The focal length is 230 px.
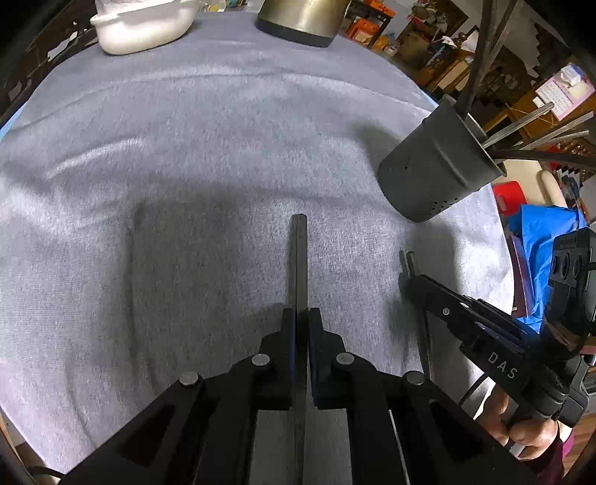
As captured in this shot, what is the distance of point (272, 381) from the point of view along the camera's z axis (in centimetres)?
6.8

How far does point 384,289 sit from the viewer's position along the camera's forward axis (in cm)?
15.2

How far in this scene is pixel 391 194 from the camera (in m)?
0.17

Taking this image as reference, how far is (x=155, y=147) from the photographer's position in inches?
4.93

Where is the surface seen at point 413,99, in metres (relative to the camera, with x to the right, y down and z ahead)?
(0.226, -0.306, 0.326)

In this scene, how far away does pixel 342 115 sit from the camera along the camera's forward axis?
20.6cm

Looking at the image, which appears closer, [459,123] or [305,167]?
[459,123]

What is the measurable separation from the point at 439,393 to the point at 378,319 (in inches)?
3.52

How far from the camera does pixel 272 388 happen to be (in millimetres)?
65

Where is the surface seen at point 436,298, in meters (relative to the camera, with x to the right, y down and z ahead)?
(0.095, 0.029, 0.134)

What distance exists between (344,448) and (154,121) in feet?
0.89

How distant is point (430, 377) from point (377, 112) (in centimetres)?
29.8

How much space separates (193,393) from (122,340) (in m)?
0.07

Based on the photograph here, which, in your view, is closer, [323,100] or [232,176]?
[232,176]

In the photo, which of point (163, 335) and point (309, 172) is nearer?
point (163, 335)

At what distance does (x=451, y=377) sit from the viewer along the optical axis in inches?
6.05

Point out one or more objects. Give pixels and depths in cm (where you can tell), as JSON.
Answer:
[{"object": "metal pot", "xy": [301, 14]}, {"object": "cup", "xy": [440, 164], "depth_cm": 12.6}, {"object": "gray cloth", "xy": [186, 149], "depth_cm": 13.3}, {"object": "flat metal utensil handle", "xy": [298, 261], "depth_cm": 13.4}, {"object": "white dish", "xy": [145, 22]}]

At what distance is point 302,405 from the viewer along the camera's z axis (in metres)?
0.11
